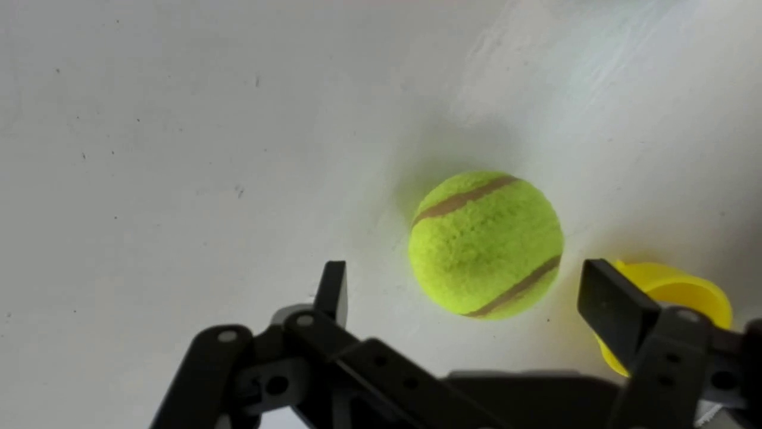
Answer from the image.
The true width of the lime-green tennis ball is 6.2cm.
